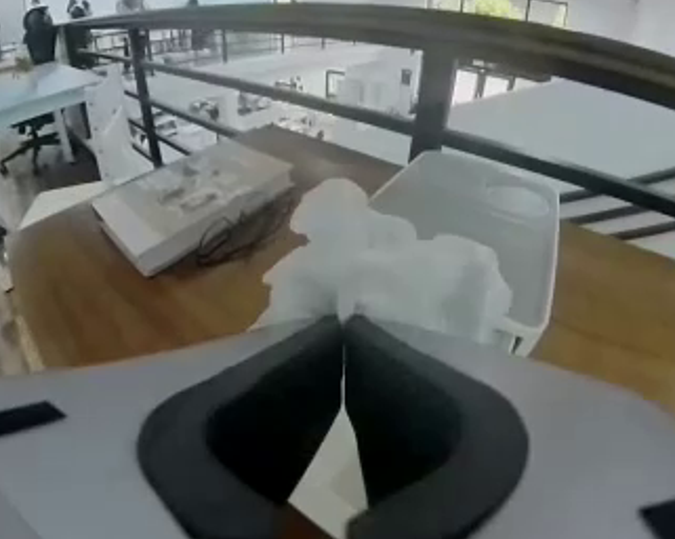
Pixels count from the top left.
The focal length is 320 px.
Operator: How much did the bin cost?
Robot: Can't tell from a photo.
Operator: Which one's further back, the point at (257, 144) or the point at (236, 255)?
Robot: the point at (257, 144)
Operator: how far the point at (183, 217) from the box at (491, 207)
In centimeters, please. Round it. Don't use digits.
Robot: thirty-nine centimetres
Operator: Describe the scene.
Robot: A gripper with dark, padded fingers is over a brown wooden surface holding a crumpled whitish item, a pale translucent bin and a thick book-like or box-like object with a dark cord by it. A dark railing runs behind them, overlooking a bright, open interior below. A white table and a dark wheeled base are visible at the upper left.
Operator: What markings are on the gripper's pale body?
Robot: It has a dark rectangular mark at each side.
Operator: depth check: the box at (491, 207) beyond the point at (383, 169)?
Robot: no
